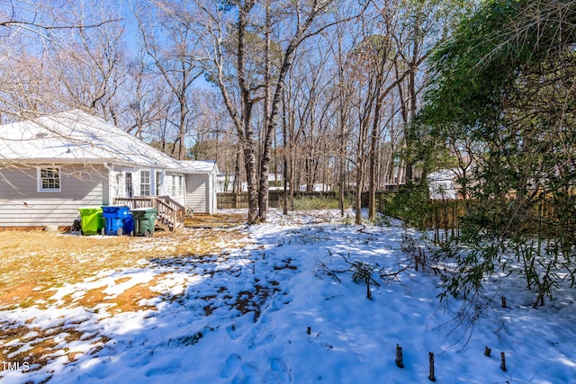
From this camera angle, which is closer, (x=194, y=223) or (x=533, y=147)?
(x=533, y=147)

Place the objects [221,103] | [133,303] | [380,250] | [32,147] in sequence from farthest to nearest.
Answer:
[221,103] > [32,147] > [380,250] > [133,303]

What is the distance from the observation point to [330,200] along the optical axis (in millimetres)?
16984

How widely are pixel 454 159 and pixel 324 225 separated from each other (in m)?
5.07

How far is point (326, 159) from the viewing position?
1002 inches

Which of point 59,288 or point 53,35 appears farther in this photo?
point 59,288

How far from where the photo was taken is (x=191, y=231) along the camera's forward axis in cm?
954

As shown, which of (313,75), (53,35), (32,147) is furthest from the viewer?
(313,75)

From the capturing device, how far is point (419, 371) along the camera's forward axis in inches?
90.1

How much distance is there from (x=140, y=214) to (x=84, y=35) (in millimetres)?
6090

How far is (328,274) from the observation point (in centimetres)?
425

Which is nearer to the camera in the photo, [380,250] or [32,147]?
[380,250]

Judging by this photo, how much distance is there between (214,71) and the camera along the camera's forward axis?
10.9 m

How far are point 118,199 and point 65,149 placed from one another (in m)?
2.53

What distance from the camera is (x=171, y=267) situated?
5266 mm

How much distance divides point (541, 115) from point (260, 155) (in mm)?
21995

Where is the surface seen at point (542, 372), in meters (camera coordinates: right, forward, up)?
(2.20, 2.26, -1.57)

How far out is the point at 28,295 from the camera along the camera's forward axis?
13.1 feet

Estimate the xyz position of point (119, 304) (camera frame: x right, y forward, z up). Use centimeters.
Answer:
(-240, 371, -160)

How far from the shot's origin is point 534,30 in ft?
7.97

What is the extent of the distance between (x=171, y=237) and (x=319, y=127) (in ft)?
55.7

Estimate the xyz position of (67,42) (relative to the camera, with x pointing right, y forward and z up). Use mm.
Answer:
(-2759, 3273, 1873)

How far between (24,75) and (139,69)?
1520 centimetres
